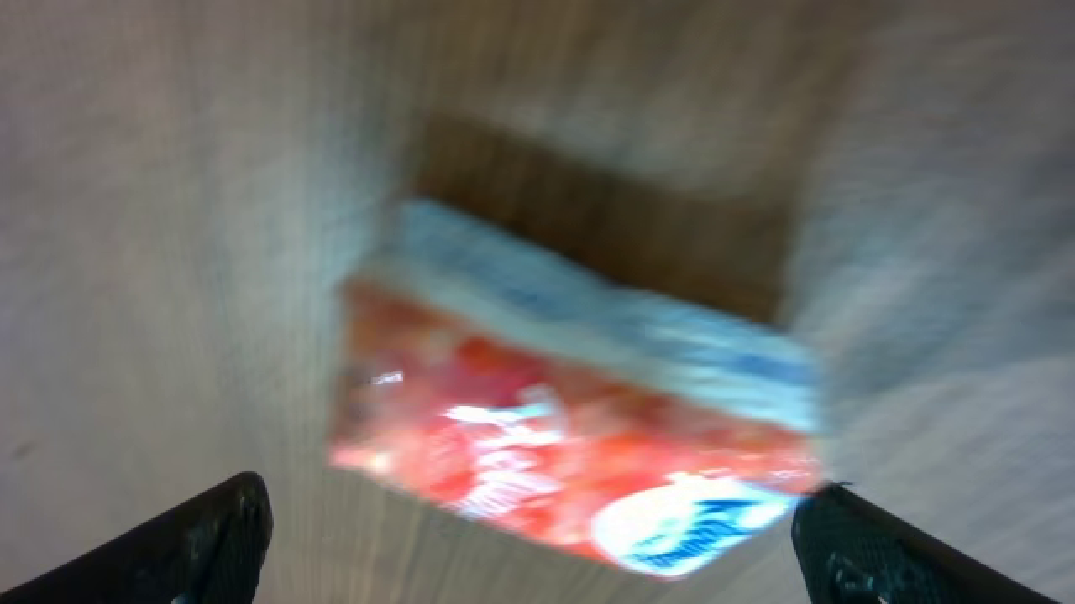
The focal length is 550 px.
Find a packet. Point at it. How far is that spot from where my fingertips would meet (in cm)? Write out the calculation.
Where the fingertips would meet: pixel (531, 500), depth ≈ 9.5 cm
Packet: pixel (573, 405), depth ≈ 7.2 cm
Ahead = object depth − fingertip depth = 7.2 − 9.5 = -2.3 cm
Right of the fingertips ≈ 0.6 cm
Down from the fingertips ≈ -2.1 cm
Distance = √(ahead² + right² + down²) = √((-2.3)² + 0.6² + (-2.1)²) = 3.2 cm
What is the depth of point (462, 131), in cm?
8.7
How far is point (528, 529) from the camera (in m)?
0.09
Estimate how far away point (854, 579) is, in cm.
7.9
